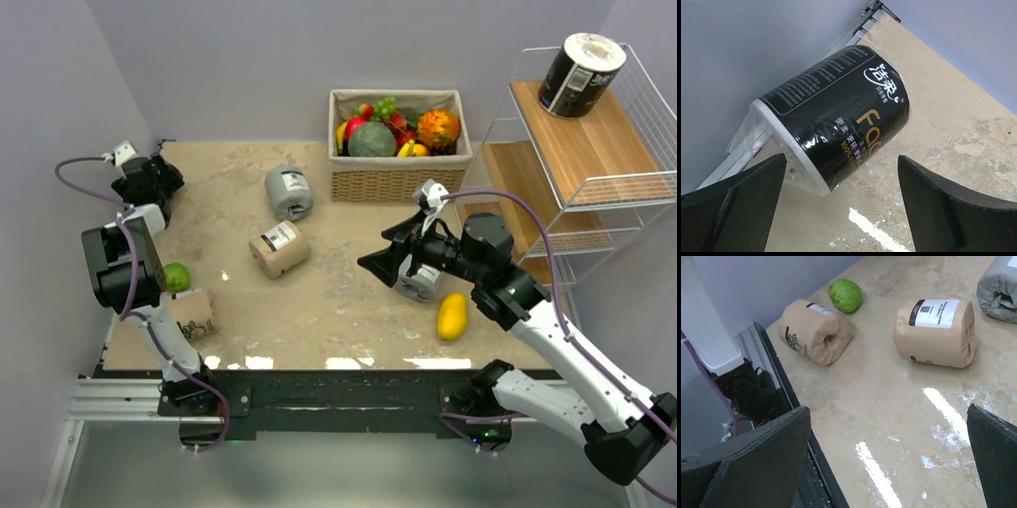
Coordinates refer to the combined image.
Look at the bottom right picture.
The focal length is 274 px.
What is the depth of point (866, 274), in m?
0.70
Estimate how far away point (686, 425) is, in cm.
63.9
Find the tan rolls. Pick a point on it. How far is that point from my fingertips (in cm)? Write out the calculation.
Where the fingertips would meet: at (887, 411), depth ≈ 14.9 cm
Tan rolls: at (936, 333), depth ≈ 41.3 cm
Ahead = object depth - fingertip depth = 41.3 - 14.9 = 26.4 cm
Right of the fingertips ≈ 7.1 cm
Down from the fingertips ≈ -8.7 cm
Distance = √(ahead² + right² + down²) = √(26.4² + 7.1² + (-8.7)²) = 28.7 cm
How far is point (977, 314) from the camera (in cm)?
52.4
